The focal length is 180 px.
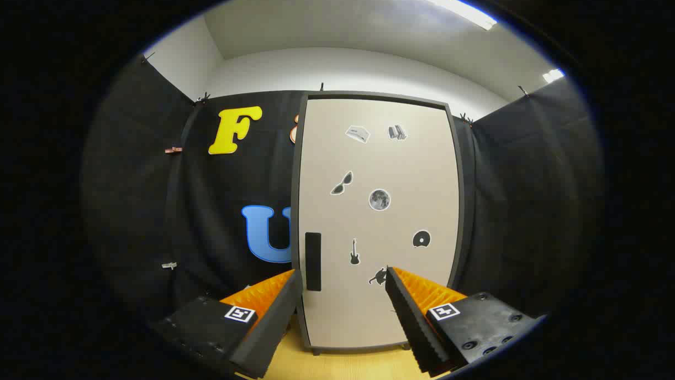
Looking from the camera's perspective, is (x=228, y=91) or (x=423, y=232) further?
(x=228, y=91)

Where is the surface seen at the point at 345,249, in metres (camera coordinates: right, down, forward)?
(0.015, 0.129, 0.326)

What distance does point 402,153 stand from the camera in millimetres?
348

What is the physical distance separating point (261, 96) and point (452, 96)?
4.536ft

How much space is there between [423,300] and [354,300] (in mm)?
290

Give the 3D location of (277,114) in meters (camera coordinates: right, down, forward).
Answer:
(-0.320, -0.461, 0.849)

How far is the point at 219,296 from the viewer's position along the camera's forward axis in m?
0.65

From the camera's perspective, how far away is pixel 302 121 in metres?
0.37

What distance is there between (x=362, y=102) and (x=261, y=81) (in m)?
0.98

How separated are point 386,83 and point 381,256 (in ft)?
3.98

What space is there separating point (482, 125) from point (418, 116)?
3.061 feet

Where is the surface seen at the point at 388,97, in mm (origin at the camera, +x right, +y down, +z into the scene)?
(118, -256, 369)

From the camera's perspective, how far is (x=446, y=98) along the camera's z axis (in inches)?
40.56

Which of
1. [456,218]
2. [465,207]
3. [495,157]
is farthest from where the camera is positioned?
[465,207]

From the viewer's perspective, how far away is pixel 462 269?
86.7cm

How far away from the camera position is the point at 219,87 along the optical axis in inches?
34.61

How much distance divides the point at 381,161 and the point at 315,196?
0.15 meters

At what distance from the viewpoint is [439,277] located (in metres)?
0.30

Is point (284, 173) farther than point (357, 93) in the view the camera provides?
Yes

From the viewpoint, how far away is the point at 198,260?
0.66m

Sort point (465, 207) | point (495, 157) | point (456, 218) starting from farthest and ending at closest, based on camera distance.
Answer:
1. point (465, 207)
2. point (495, 157)
3. point (456, 218)

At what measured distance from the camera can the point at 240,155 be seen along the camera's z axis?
80.1cm

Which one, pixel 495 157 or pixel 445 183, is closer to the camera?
pixel 445 183
